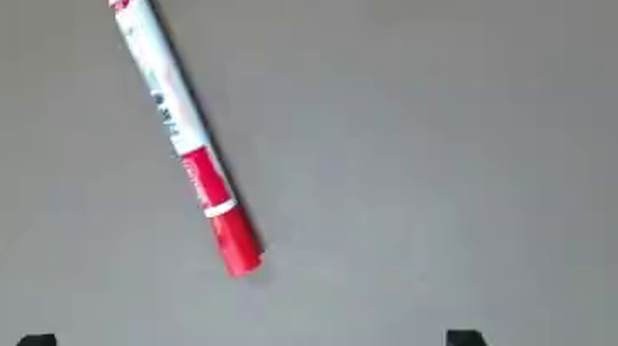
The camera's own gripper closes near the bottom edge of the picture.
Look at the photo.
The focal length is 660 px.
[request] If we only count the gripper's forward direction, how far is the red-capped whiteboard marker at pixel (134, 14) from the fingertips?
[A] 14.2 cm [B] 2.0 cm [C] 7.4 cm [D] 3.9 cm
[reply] [A] 14.2 cm
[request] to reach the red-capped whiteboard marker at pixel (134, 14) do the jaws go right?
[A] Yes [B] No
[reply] [B] No
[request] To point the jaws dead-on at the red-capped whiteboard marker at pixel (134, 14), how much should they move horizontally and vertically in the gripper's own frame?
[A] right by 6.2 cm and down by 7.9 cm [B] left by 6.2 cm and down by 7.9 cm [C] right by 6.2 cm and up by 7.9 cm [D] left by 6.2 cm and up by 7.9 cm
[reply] [D] left by 6.2 cm and up by 7.9 cm
